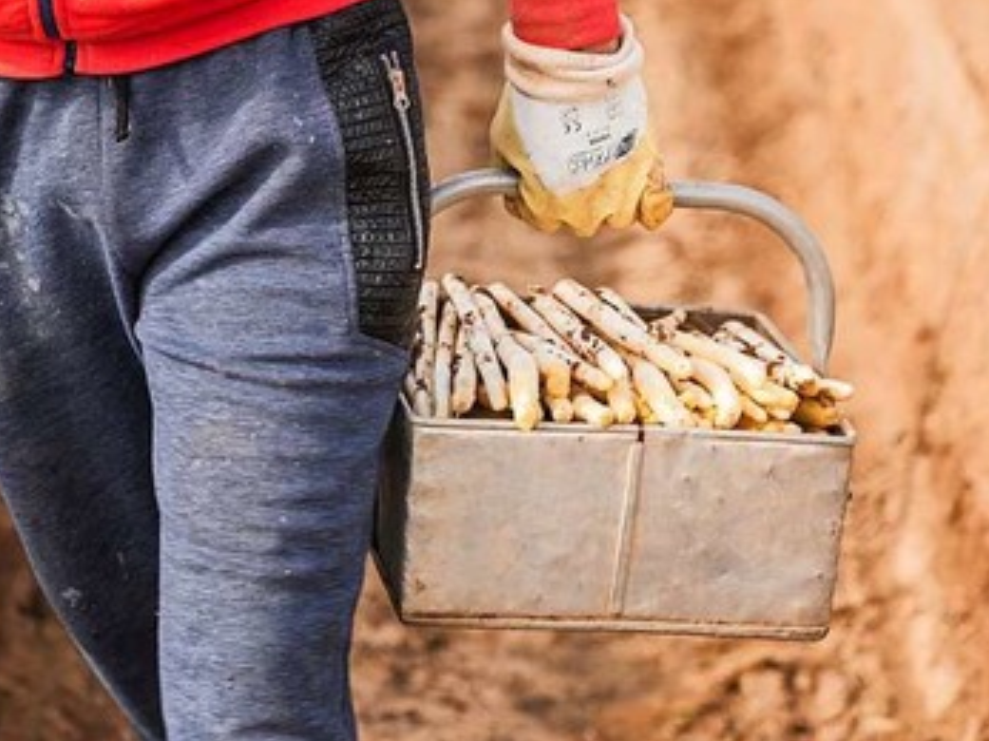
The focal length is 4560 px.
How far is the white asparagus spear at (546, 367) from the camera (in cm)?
479.3
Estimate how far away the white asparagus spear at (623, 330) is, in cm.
512.9
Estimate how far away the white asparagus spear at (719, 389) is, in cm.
479.3
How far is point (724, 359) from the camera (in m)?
4.95
